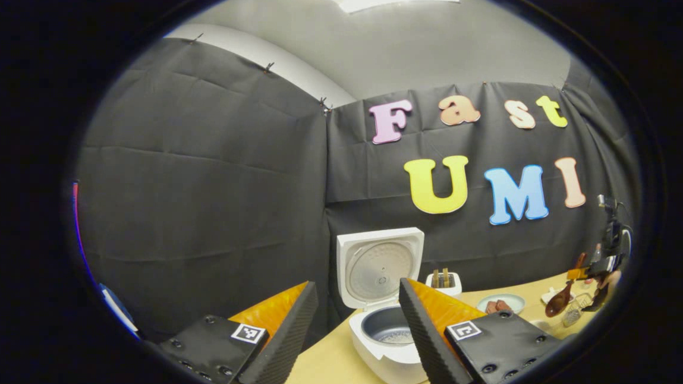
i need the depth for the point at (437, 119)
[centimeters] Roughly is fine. The camera is 96 centimeters from the point at (437, 119).
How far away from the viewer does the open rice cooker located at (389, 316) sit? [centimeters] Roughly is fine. Looks like 44 centimeters.
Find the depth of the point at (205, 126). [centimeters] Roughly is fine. Somewhere near 60 centimeters.
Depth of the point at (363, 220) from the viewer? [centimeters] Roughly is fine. Estimated at 109 centimeters.
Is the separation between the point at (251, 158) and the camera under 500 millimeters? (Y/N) N
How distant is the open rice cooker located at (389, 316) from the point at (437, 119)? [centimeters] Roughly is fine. ~115 centimeters
